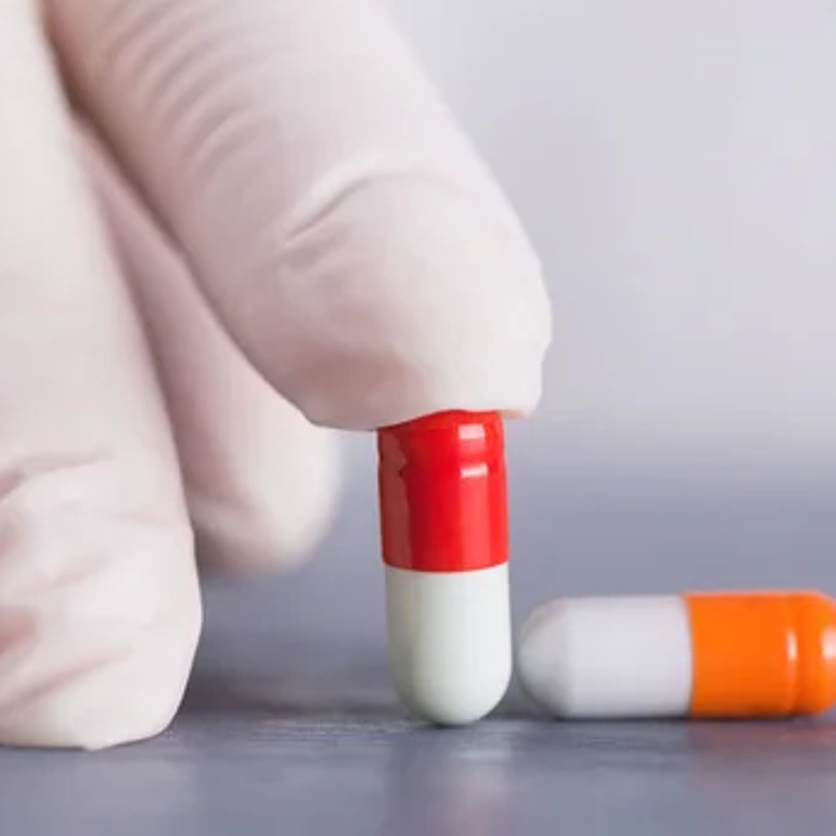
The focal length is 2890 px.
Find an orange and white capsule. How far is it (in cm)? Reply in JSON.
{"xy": [691, 655], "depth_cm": 15.8}
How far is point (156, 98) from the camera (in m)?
0.168
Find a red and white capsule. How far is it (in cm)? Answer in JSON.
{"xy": [447, 563], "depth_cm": 15.4}
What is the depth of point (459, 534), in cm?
15.3
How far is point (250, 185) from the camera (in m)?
0.158
